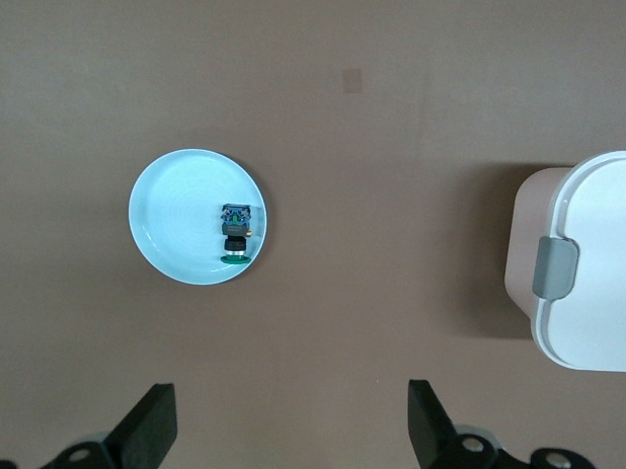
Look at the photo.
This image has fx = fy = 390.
Query: what depth is the point at x=434, y=263 at
[centimetres] Just the number.
Result: 55.2
Query: How far away does the point at x=18, y=282 sit from the point where this was shot? [centimetres] Just the number.
Result: 57.0
Query: Out of the point at x=457, y=26 and the point at x=292, y=454, which is closer in?
Result: point at x=457, y=26
Query: Range to the point at x=103, y=320? [centimetres] Just the number.
Result: 58.1
Query: Give me the range from the camera to the point at x=306, y=37. [centimetres] Just the number.
Result: 49.0
